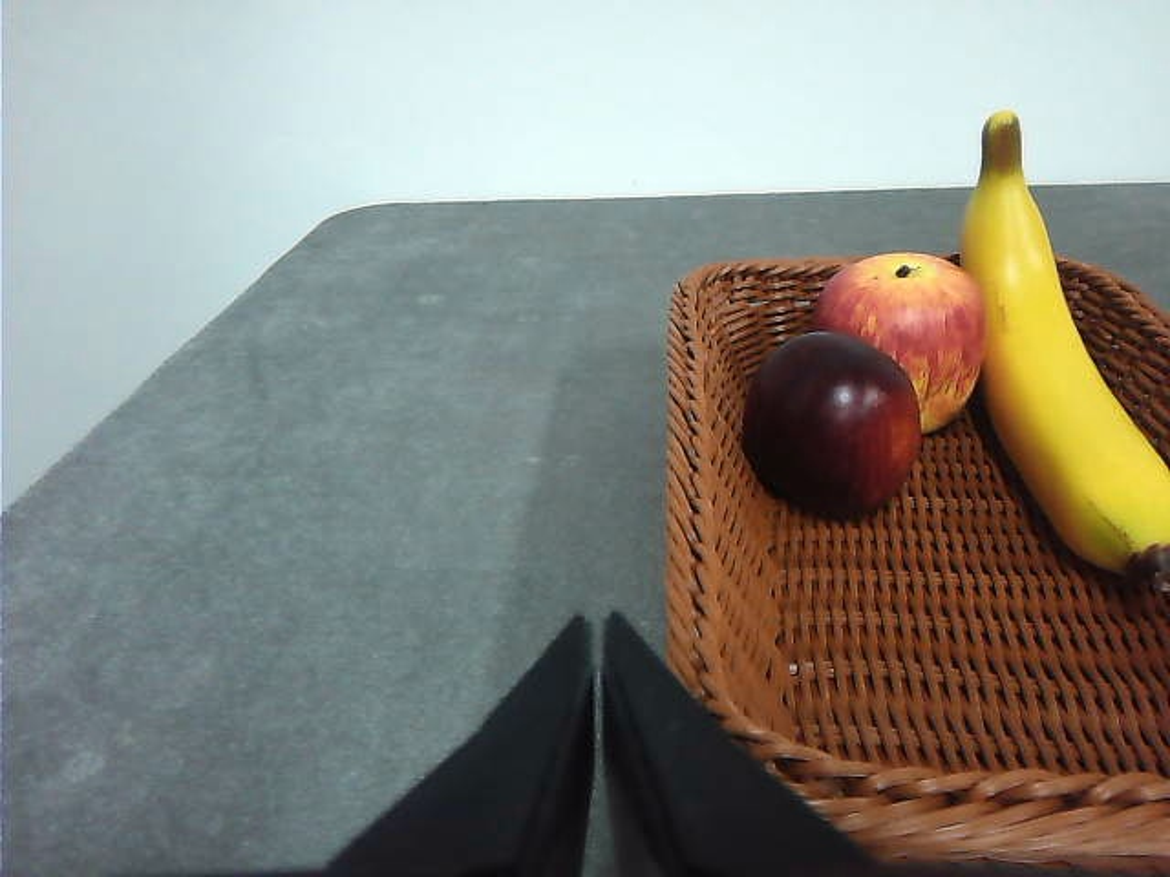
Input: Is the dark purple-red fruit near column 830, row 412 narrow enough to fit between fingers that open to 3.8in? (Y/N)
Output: Y.
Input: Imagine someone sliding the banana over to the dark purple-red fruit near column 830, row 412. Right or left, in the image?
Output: Left.
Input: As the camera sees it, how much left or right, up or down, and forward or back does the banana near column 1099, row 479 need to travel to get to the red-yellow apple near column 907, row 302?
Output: Left: 1.8in, up: 2.6in, forward: 1.9in.
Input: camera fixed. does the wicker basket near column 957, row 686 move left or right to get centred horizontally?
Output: Left.
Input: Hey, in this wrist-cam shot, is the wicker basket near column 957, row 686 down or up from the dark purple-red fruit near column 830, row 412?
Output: Down.
